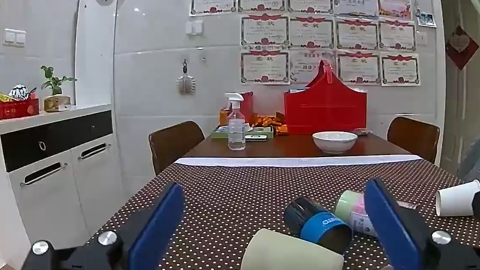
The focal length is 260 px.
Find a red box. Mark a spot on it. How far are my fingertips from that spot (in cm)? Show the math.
Where the fingertips would meet: pixel (271, 182), depth ~ 13.1 cm
Red box: pixel (328, 106), depth ~ 128.7 cm
Ahead = object depth - fingertip depth = 128.7 - 13.1 = 115.6 cm
Right of the fingertips ~ 28.0 cm
Down from the fingertips ~ -7.3 cm
Total distance = sqrt(ahead**2 + right**2 + down**2) = sqrt(115.6**2 + 28.0**2 + (-7.3)**2) = 119.2 cm
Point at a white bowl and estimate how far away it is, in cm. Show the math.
Location: (330, 141)
Edges: (314, 142), (354, 142)
Apparent span = 354 - 314 = 40 px
Actual span ~ 14.5 cm
Distance from the camera = focal length * actual span / apparent span = 260 * 14.5 / 40 = 94.2 cm
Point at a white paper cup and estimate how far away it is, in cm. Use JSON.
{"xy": [453, 200], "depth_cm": 39.0}
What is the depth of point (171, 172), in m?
0.714
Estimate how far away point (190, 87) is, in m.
1.486
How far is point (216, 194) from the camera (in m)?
0.580
